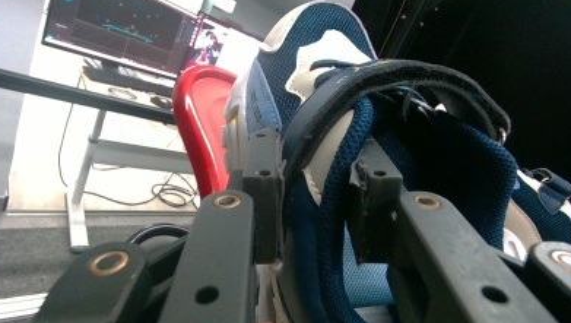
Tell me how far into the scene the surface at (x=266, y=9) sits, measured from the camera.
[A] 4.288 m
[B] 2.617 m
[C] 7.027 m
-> B
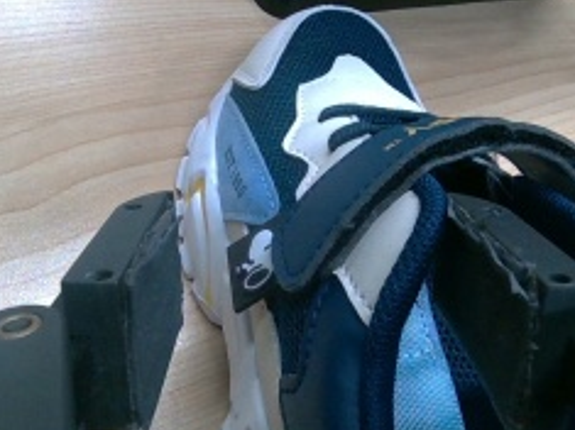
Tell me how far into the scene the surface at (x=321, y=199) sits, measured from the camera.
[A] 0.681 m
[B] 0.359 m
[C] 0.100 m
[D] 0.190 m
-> C
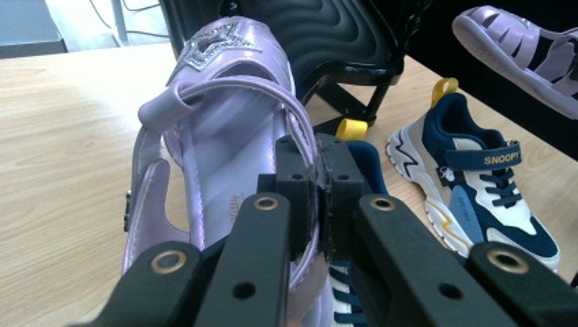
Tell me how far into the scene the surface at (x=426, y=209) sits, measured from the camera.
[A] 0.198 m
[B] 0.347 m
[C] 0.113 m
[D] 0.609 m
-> B
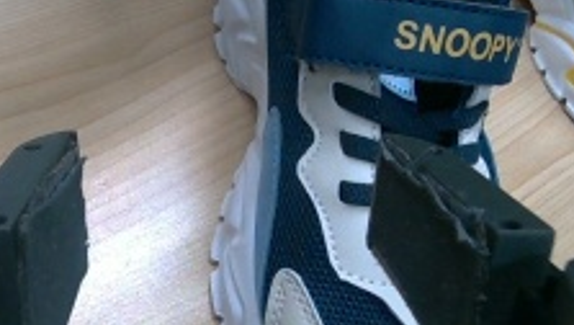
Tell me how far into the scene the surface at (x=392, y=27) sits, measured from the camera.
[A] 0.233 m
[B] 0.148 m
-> B
